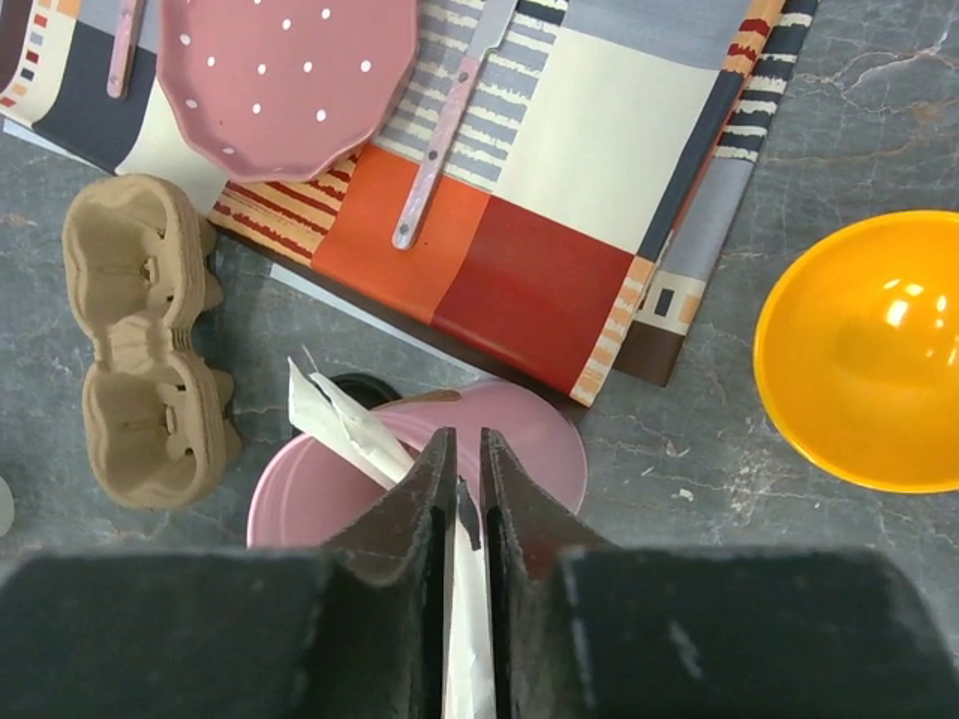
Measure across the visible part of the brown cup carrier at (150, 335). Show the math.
Physical span ≈ 21.0 cm
Edges: (131, 175), (171, 507)
Apparent span = √((171 − 131)² + (507 − 175)²) = 334 px
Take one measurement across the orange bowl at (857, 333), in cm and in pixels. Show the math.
Physical span ≈ 10.5 cm
Edges: (856, 223), (856, 483)
Apparent span = 483 − 223 = 260 px
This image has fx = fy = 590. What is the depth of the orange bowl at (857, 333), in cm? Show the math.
Depth = focal length × physical span / apparent span = 590 × 10.5 / 260 = 23.8 cm
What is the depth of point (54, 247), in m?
0.47
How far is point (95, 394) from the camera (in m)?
0.39
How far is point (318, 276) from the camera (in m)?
0.38
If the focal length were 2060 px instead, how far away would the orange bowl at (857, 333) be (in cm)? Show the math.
Depth = focal length × physical span / apparent span = 2060 × 10.5 / 260 = 83.2 cm
